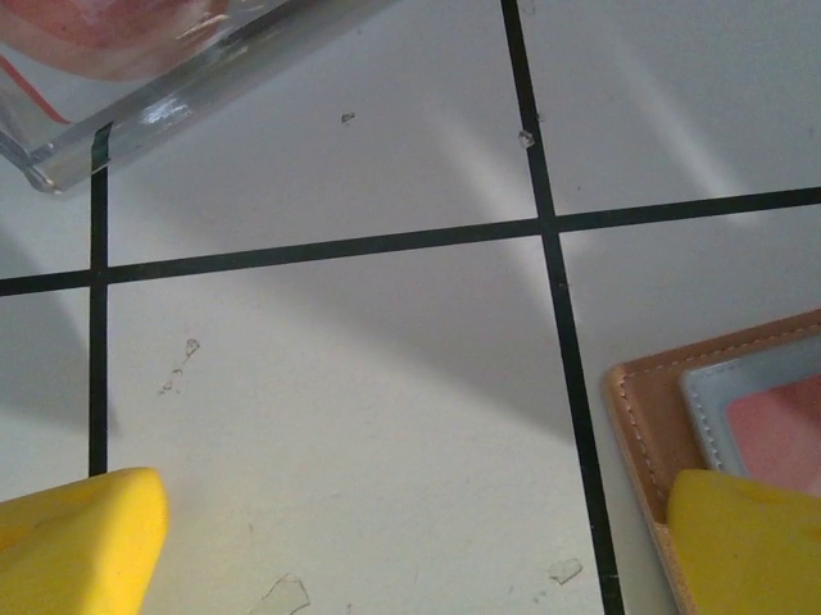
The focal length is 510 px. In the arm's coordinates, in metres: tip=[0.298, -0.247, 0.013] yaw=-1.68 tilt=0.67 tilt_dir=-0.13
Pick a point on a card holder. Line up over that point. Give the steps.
Card holder: at (648, 409)
Spot straight below the gripper: (414, 489)
Offset right in the image ≈ 0.048 m
Offset up in the image ≈ 0.016 m
Image right, in the arm's axes = (cos(yaw), sin(yaw)) = (cos(-1.68), sin(-1.68)) = (-0.109, -0.994)
Image up, in the arm's axes = (-sin(yaw), cos(yaw)) = (0.994, -0.109)
Move = offset right × image right + offset up × image up = 0.048 × (-0.109, -0.994) + 0.016 × (0.994, -0.109) = (0.011, -0.049) m
Goal = tip + move = (0.298, -0.247) + (0.011, -0.049) = (0.309, -0.296) m
Distance to move = √(0.011² + (-0.049)²) = 0.050 m
Already lined up (within 0.02 m)? 0.050 ≥ 0.02, so no
